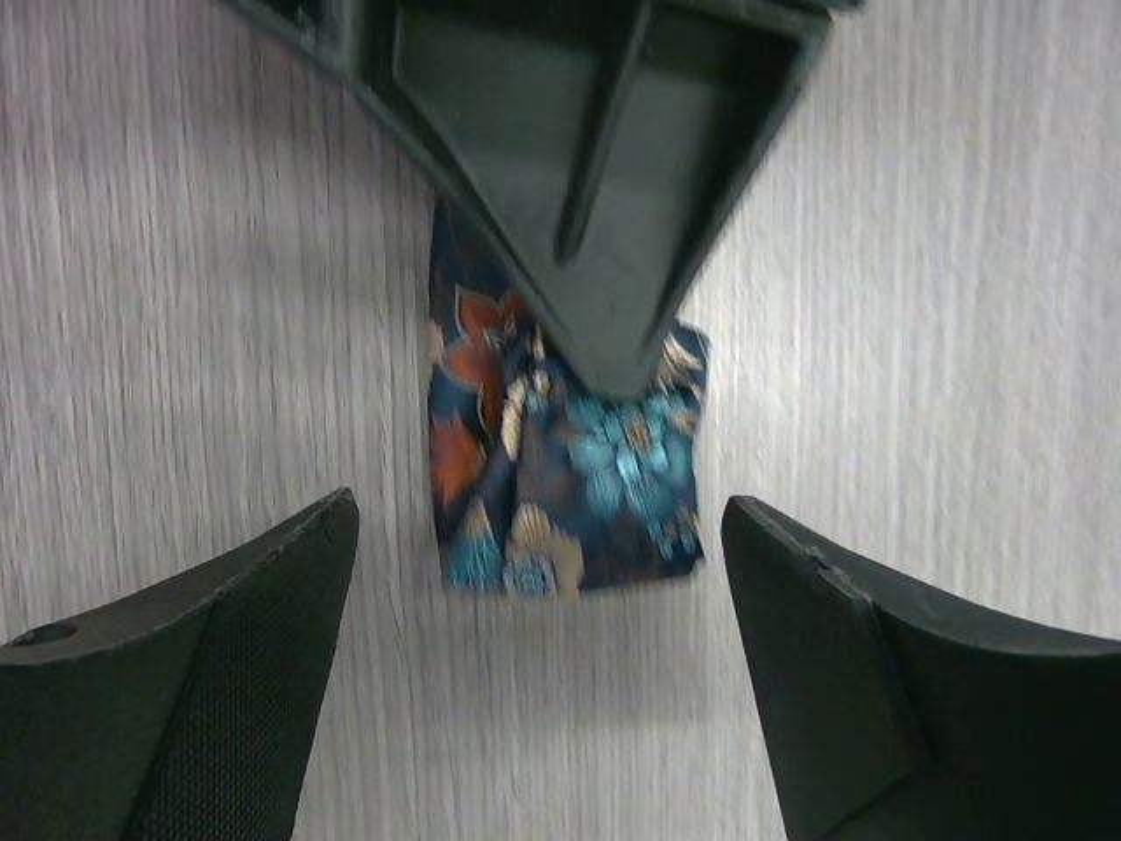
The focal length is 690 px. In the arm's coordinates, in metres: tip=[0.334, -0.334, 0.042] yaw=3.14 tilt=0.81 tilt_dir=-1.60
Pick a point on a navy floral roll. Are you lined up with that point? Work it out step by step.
Navy floral roll: pixel (563, 486)
Spot straight below the gripper: (546, 508)
Error right in the picture ≈ 0.003 m
Error up in the picture ≈ 0.006 m
Picture right, in the arm's axes = (cos(yaw), sin(yaw)) = (cos(3.14), sin(3.14)) = (-1.000, 0.002)
Picture up, in the arm's axes = (-sin(yaw), cos(yaw)) = (-0.002, -1.000)
Move = error right · picture right + error up · picture up = 0.003 · (-1.000, 0.002) + 0.006 · (-0.002, -1.000) = (-0.003, -0.006) m
Target = tip + move = (0.334, -0.334) + (-0.003, -0.006) = (0.331, -0.340) m
Length of the move = √((-0.003)² + (-0.006)²) = 0.007 m
Lined up (within 0.02 m)? 0.007 < 0.02, so yes
